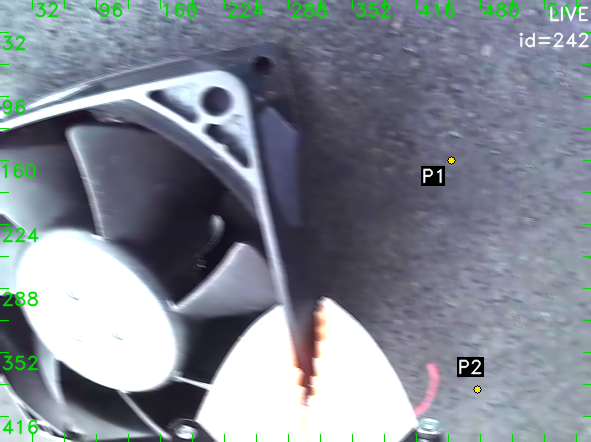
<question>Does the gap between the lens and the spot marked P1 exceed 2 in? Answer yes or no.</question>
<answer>yes</answer>
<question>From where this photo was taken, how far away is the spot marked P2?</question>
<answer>5.3 in</answer>
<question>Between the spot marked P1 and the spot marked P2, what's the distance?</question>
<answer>2.8 in</answer>
